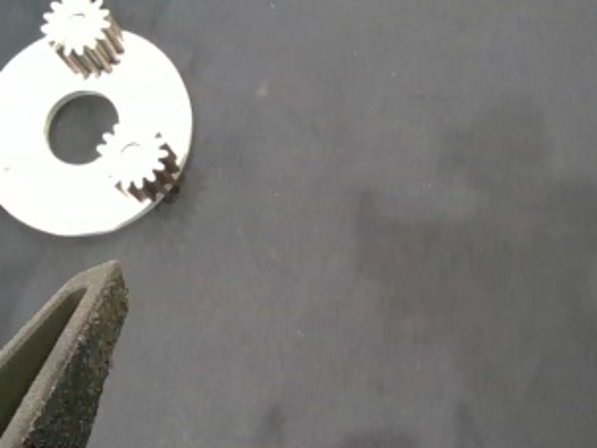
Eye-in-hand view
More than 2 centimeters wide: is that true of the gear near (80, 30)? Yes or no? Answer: Yes
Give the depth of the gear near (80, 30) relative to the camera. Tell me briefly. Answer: The gear near (80, 30) has a depth from the camera of 37.4 centimeters.
